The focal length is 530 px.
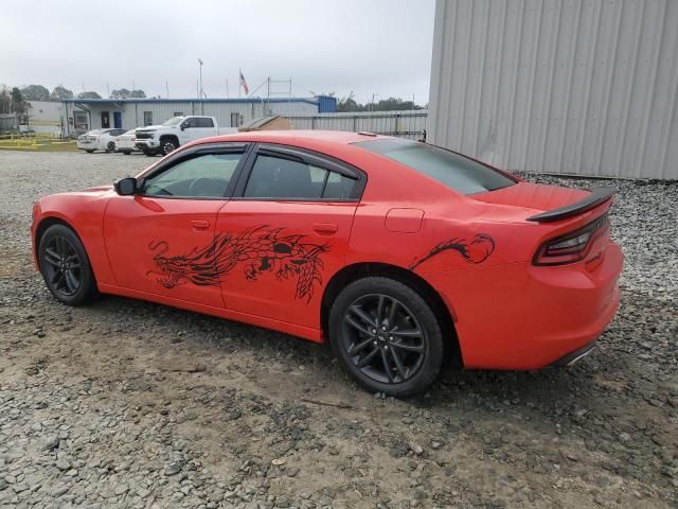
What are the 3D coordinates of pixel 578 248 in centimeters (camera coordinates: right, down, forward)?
(118, -3, 259)

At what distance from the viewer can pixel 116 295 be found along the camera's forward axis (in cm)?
447

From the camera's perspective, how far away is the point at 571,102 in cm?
957

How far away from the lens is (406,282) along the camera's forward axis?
2.87 meters

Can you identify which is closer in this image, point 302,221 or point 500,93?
point 302,221

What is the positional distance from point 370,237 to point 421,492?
129cm

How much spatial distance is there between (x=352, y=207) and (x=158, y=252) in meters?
1.61

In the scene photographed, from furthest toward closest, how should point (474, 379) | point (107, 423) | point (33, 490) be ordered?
point (474, 379) → point (107, 423) → point (33, 490)

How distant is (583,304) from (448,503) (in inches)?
44.6

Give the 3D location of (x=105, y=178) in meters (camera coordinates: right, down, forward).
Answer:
(-6.04, -1.96, 13.62)

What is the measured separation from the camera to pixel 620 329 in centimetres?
392

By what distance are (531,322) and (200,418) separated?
5.86 feet

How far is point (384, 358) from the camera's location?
3.01 m

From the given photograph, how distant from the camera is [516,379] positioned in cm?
325

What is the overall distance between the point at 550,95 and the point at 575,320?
8333 millimetres

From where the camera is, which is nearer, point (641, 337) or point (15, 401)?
point (15, 401)

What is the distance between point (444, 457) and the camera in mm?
2520

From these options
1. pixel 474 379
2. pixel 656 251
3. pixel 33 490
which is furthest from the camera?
pixel 656 251

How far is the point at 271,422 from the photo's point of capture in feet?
9.19

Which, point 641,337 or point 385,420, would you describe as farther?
point 641,337

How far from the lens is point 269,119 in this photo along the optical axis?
2014 cm

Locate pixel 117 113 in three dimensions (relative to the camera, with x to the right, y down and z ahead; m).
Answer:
(-18.66, -11.80, 44.31)

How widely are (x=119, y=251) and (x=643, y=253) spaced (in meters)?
5.28
